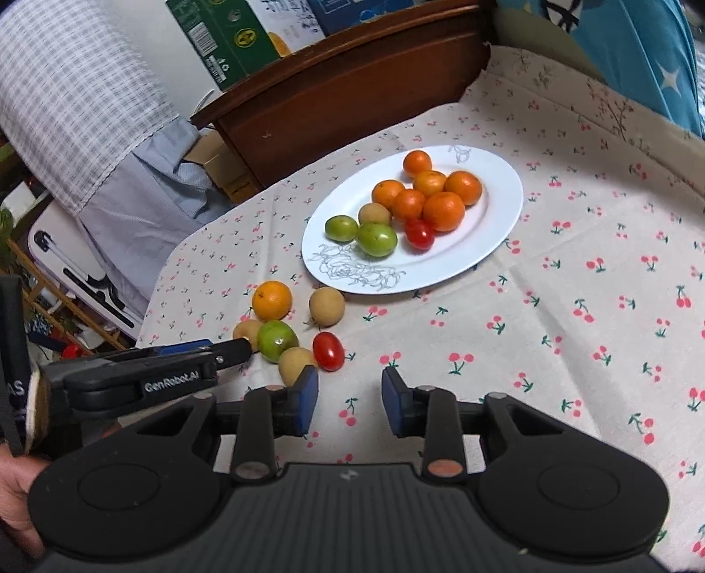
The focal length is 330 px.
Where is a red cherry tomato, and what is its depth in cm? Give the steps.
Location: (329, 353)
Opposite edges: (319, 333), (337, 370)
Size in pixels = √((337 − 319)² + (370 − 333)²) = 41 px
True size ≈ 2.7 cm
Depth = focal length × true size ÷ size in pixels = 330 × 2.7 ÷ 41 = 21.7 cm
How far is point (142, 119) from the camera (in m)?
0.536
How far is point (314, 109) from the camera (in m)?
0.436
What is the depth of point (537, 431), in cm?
7.0
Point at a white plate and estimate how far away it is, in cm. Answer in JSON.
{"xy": [341, 267], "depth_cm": 26.3}
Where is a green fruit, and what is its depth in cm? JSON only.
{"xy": [275, 337], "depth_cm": 22.8}
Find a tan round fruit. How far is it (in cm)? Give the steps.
Location: (292, 361)
Opposite edges: (279, 375), (310, 351)
Size in pixels = √((310 − 279)² + (375 − 351)²) = 39 px
True size ≈ 2.6 cm
Depth = focal length × true size ÷ size in pixels = 330 × 2.6 ÷ 39 = 22.0 cm
